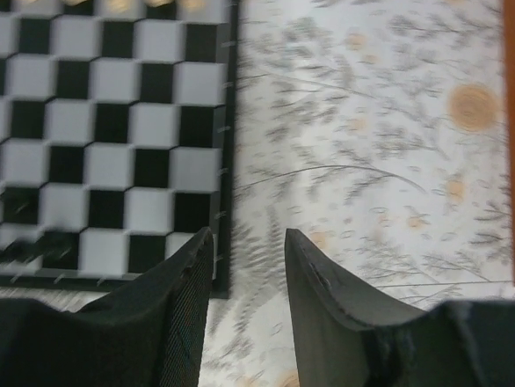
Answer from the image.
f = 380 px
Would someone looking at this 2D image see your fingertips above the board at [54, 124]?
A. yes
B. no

B. no

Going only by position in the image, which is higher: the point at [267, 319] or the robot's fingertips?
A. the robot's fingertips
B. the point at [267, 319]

A. the robot's fingertips

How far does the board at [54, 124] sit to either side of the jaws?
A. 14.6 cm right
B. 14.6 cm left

B. 14.6 cm left

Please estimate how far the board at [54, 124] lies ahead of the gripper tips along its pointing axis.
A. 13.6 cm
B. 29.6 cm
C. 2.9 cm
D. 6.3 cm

A. 13.6 cm

